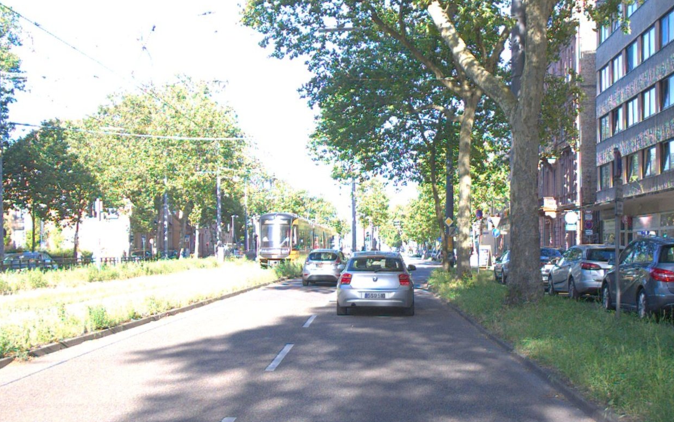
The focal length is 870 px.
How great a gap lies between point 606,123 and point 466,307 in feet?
111

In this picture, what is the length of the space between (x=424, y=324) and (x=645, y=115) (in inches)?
1169

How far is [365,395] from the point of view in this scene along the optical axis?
9158 millimetres

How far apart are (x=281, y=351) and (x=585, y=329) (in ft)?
14.8

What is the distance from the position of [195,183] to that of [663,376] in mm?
54391

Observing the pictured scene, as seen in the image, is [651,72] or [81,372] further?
[651,72]

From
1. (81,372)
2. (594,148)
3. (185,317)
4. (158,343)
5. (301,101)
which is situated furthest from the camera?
(594,148)

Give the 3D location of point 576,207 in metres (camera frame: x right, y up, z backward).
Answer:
(16.10, 0.24, -57.94)

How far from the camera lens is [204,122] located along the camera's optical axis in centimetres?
6264

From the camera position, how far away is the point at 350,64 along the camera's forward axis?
44.9 m

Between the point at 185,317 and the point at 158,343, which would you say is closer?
the point at 158,343

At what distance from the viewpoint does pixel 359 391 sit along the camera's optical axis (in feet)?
30.8

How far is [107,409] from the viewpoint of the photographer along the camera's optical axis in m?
8.43

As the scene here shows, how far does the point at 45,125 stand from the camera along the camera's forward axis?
63400 mm

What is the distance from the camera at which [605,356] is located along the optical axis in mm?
9960

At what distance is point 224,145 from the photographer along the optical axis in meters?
62.1

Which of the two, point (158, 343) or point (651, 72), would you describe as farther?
point (651, 72)

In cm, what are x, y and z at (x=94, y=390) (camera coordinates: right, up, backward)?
(-259, -183, -945)

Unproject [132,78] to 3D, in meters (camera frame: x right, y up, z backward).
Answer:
(-5.60, 3.47, -24.56)

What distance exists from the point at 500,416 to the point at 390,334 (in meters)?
7.73

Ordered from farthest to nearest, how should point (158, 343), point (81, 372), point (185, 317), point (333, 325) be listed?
point (185, 317) → point (333, 325) → point (158, 343) → point (81, 372)

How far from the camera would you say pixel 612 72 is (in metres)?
49.4

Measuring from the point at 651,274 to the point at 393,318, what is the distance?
5980 millimetres
